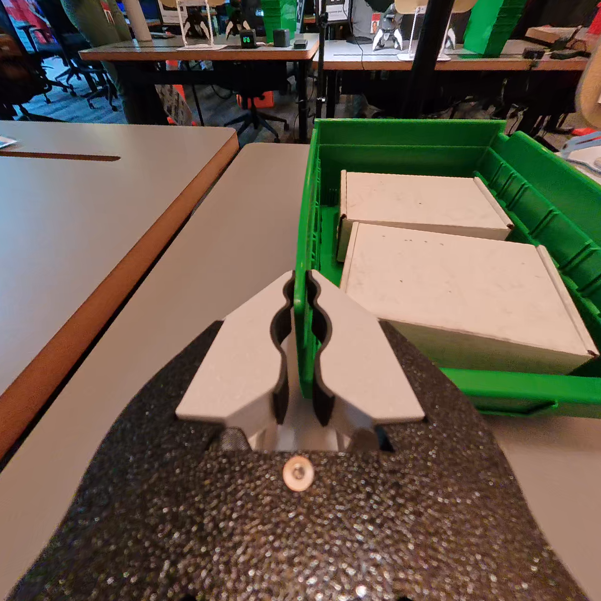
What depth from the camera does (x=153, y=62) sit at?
4.577ft

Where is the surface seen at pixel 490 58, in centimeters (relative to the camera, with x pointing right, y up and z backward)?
(87.2, 111.4, -116.0)

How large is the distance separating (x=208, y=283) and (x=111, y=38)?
7.397ft

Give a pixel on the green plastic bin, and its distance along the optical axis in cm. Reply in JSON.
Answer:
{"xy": [406, 133], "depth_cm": 29.2}

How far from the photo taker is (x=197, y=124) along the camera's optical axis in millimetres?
2632

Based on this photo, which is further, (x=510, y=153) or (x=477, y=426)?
(x=510, y=153)

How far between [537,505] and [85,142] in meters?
0.747

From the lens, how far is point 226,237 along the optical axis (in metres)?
0.319

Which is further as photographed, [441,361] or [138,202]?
[138,202]

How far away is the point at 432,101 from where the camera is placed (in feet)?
4.537

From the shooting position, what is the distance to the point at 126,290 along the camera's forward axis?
0.260 meters

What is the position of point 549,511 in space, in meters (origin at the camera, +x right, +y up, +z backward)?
(0.144, -0.122, -0.146)

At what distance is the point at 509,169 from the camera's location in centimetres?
26.1

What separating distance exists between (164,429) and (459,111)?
3224 mm

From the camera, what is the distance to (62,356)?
0.203 meters

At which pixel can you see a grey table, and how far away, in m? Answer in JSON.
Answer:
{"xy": [227, 227], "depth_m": 0.331}

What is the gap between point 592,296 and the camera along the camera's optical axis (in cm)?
17.8

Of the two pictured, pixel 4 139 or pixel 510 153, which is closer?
pixel 510 153

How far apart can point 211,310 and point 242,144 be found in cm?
271.3
